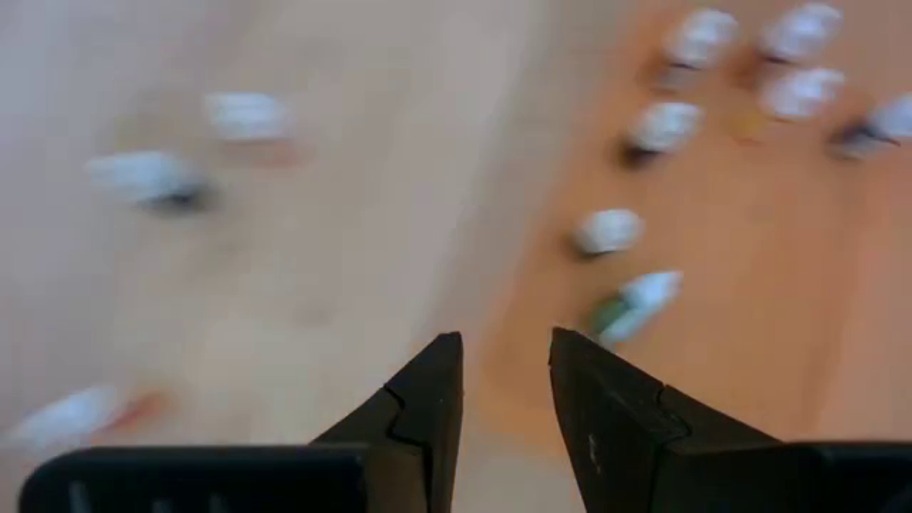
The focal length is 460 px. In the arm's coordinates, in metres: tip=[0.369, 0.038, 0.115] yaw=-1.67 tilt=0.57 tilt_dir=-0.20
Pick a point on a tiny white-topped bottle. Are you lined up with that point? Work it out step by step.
Tiny white-topped bottle: at (881, 128)
Going straight down, the gripper lands at: (467, 353)
Gap right in the picture ≈ 0.230 m
Gap up in the picture ≈ 0.119 m
Picture right, in the arm's axes = (cos(yaw), sin(yaw)) = (cos(-1.67), sin(-1.67)) = (-0.099, -0.995)
Picture up, in the arm's axes = (-sin(yaw), cos(yaw)) = (0.995, -0.099)
Move = gap right × picture right + gap up × picture up = 0.230 × (-0.099, -0.995) + 0.119 × (0.995, -0.099) = (0.096, -0.241) m
Goal = tip + move = (0.369, 0.038) + (0.096, -0.241) = (0.465, -0.203) m
Length of the move = √(0.096² + (-0.241)²) = 0.259 m
Lined up (within 0.02 m)? 0.259 ≥ 0.02, so no
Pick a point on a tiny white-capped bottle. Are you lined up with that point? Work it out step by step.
Tiny white-capped bottle: at (629, 308)
Going straight down, the gripper lands at: (467, 353)
Gap right in the picture ≈ 0.074 m
Gap up in the picture ≈ 0.019 m
Picture right, in the arm's axes = (cos(yaw), sin(yaw)) = (cos(-1.67), sin(-1.67)) = (-0.099, -0.995)
Picture up, in the arm's axes = (-sin(yaw), cos(yaw)) = (0.995, -0.099)
Move = gap right × picture right + gap up × picture up = 0.074 × (-0.099, -0.995) + 0.019 × (0.995, -0.099) = (0.012, -0.076) m
Goal = tip + move = (0.369, 0.038) + (0.012, -0.076) = (0.381, -0.038) m
Length of the move = √(0.012² + (-0.076)²) = 0.077 m
Lined up (within 0.02 m)? 0.077 ≥ 0.02, so no
